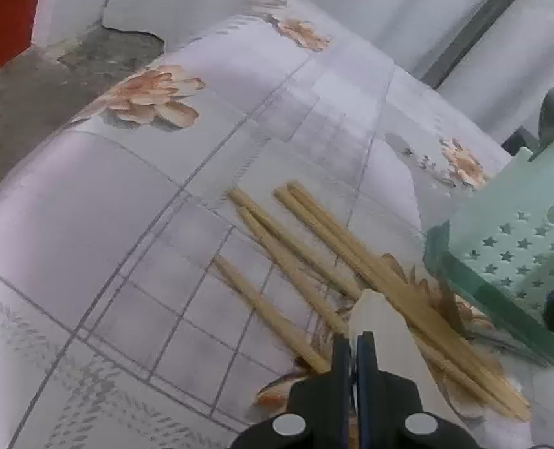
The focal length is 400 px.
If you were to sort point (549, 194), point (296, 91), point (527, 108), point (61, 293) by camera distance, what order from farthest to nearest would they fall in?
1. point (527, 108)
2. point (296, 91)
3. point (549, 194)
4. point (61, 293)

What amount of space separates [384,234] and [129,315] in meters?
0.177

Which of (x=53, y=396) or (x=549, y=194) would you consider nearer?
(x=53, y=396)

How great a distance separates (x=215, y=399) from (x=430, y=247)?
0.194 meters

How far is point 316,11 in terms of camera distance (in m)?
0.529

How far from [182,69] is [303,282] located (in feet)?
0.596

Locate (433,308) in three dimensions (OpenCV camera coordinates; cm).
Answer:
(10.1, 5.5, 24.1)

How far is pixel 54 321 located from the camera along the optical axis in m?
0.133

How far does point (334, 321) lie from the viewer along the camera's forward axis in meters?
0.195

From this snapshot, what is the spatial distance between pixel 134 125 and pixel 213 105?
0.212 feet

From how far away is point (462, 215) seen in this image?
26.0cm

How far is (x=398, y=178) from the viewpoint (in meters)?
0.322

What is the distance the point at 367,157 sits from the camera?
0.317 metres

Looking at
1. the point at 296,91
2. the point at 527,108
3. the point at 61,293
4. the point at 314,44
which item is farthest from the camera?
the point at 527,108

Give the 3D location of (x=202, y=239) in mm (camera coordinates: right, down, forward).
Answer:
(-37, 7, 193)

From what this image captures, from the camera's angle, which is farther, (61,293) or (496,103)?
(496,103)

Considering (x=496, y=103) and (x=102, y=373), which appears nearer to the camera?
(x=102, y=373)

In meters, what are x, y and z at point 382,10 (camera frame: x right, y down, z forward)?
(0.231, -0.520, 0.829)

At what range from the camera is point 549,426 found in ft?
0.719

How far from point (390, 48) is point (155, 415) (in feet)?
3.176

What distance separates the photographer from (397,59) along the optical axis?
0.904m

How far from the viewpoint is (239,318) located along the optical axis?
0.574 ft

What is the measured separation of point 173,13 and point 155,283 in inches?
40.75
